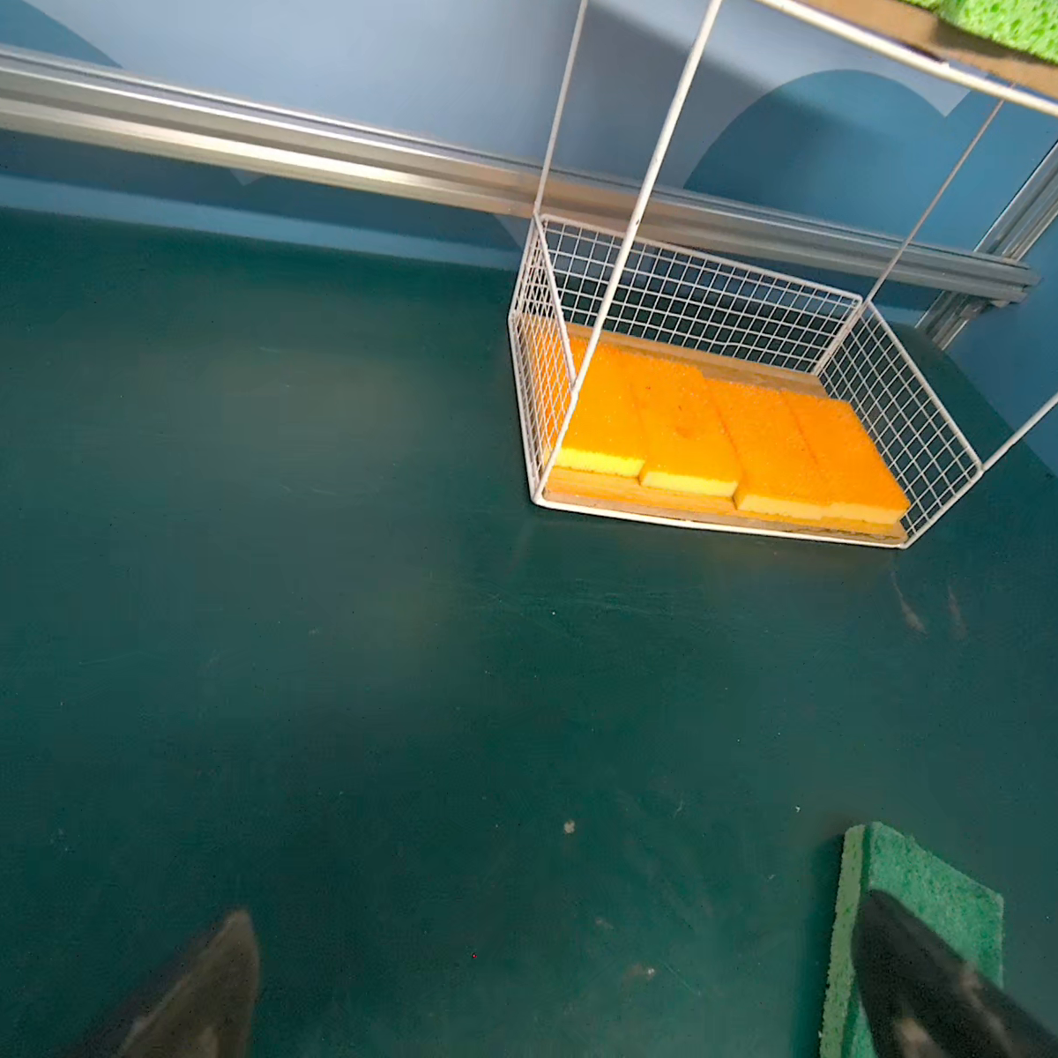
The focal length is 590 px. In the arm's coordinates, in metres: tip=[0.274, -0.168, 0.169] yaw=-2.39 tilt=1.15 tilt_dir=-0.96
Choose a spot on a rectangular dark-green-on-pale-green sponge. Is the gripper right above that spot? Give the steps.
Rectangular dark-green-on-pale-green sponge: pixel (888, 865)
Where the gripper would land: (422, 981)
Error right in the image ≈ 0.206 m
Error up in the image ≈ 0.045 m
Image right, in the arm's axes = (cos(yaw), sin(yaw)) = (cos(-2.39), sin(-2.39)) = (-0.731, -0.683)
Image up, in the arm's axes = (-sin(yaw), cos(yaw)) = (0.683, -0.731)
Move = error right × image right + error up × image up = 0.206 × (-0.731, -0.683) + 0.045 × (0.683, -0.731) = (-0.120, -0.174) m
New position = tip + move = (0.274, -0.168) + (-0.120, -0.174) = (0.154, -0.342) m
Distance to move = √((-0.120)² + (-0.174)²) = 0.211 m
Lined up (within 0.02 m)? 0.211 ≥ 0.02, so no
